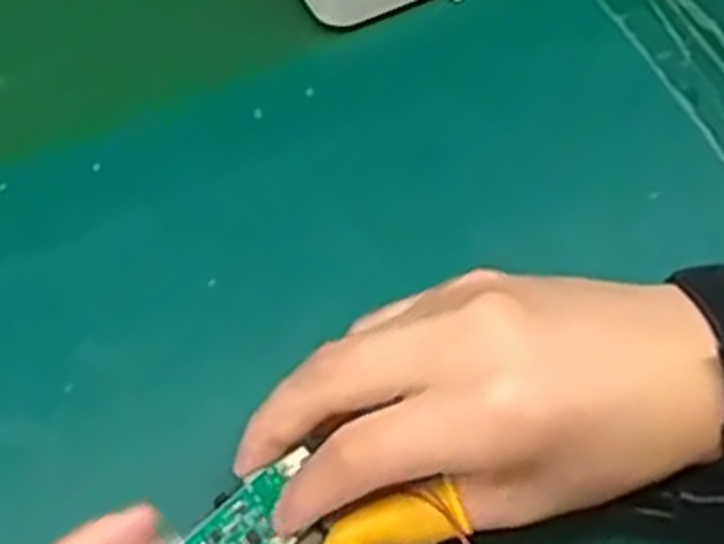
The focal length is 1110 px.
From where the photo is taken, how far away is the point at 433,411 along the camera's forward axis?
12.41 inches

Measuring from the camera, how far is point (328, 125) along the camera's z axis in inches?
18.80

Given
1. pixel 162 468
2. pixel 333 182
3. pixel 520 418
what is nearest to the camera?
pixel 520 418

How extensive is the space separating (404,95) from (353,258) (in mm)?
87

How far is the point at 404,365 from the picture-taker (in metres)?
0.321

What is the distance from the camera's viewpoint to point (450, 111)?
488 mm

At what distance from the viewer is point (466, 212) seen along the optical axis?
46.4 cm

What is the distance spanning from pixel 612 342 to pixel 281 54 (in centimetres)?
23.1

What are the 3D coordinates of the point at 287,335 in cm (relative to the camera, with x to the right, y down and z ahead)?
(-2.9, 2.5, 43.5)

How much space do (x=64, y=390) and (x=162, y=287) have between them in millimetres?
55

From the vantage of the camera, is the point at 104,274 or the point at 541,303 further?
the point at 104,274

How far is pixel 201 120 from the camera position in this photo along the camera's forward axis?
0.476 meters

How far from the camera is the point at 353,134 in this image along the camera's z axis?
18.75 inches

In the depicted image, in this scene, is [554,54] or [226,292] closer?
[226,292]

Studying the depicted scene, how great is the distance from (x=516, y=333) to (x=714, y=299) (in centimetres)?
7.4

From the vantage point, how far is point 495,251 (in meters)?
0.457

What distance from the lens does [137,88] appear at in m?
0.485

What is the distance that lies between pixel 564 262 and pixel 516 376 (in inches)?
5.94

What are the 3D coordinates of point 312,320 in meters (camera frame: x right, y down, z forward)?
(-0.020, 0.019, 0.437)

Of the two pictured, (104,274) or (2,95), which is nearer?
(104,274)

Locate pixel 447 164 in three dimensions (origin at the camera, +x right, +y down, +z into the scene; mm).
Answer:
(36, -46, 474)

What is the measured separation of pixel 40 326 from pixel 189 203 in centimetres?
7.8

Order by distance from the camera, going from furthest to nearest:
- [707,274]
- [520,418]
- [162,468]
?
[162,468] → [707,274] → [520,418]
